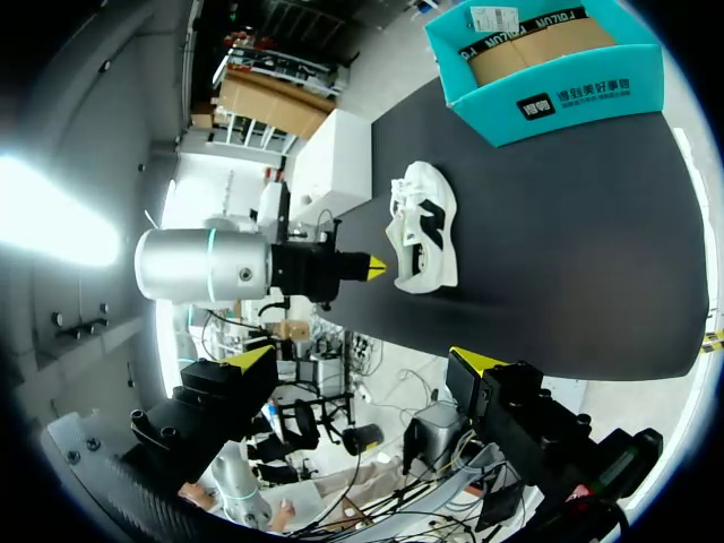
The shoe at (423,206) is roughly 12.5 cm across.
